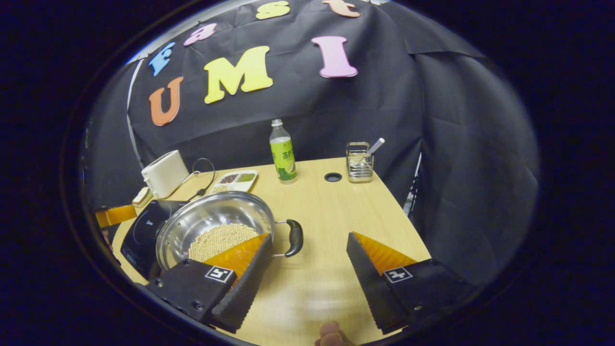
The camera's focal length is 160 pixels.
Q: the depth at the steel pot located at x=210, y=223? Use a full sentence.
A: The camera sees the steel pot located at x=210, y=223 at a depth of 29.8 cm.
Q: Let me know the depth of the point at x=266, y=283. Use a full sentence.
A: Relative to the camera, the point at x=266, y=283 sits at a depth of 19.4 cm.
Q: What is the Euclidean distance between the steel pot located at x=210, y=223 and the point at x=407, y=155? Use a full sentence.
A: The real-world distance between the steel pot located at x=210, y=223 and the point at x=407, y=155 is approximately 89.1 cm.
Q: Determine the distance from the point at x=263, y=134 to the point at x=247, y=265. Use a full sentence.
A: The estimated distance from the point at x=247, y=265 to the point at x=263, y=134 is 69.0 cm.
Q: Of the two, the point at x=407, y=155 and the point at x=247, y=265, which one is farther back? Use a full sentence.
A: Depth comparison of the point at x=407, y=155 and the point at x=247, y=265: the farther is the point at x=407, y=155.
